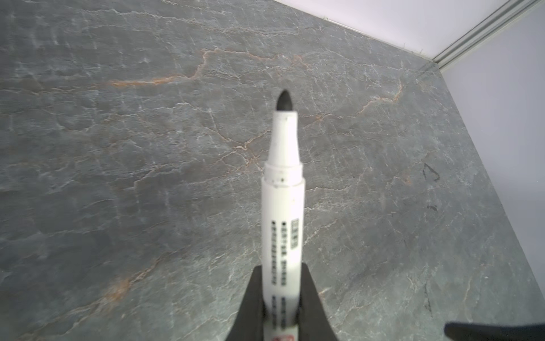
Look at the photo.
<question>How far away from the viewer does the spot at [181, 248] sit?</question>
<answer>162 mm</answer>
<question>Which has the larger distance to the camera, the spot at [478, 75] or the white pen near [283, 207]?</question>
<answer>The spot at [478, 75]</answer>
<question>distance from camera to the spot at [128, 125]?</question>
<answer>175 mm</answer>
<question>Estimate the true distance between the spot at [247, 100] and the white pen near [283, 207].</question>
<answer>202 mm</answer>
